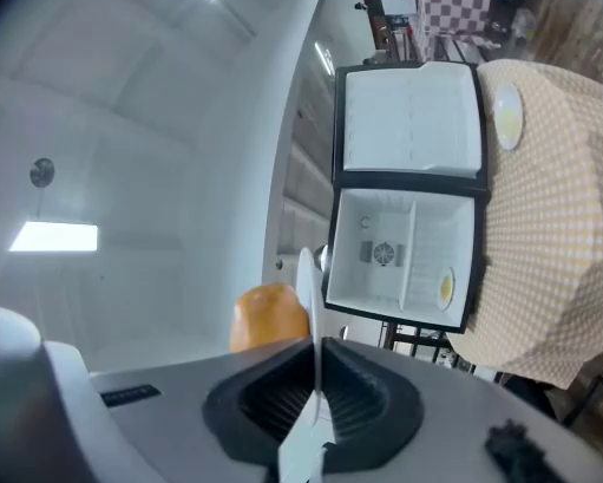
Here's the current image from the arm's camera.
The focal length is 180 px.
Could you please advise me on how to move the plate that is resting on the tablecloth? Keep it level and hold it gently by the rim.
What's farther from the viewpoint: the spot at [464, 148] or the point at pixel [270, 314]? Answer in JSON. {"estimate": "spot at [464, 148]"}
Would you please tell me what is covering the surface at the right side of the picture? A checked tablecloth
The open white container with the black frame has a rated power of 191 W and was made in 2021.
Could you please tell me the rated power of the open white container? 191 W
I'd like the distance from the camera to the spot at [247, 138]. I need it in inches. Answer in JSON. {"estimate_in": 76.2}
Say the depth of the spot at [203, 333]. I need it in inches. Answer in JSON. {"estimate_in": 81.1}
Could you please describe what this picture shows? A sideways view from a gripper camera shows an open white container with a black frame next to a table with a checked cloth, with a rounded orange object near the gripper.
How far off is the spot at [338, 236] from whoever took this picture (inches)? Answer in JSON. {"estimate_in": 22.1}
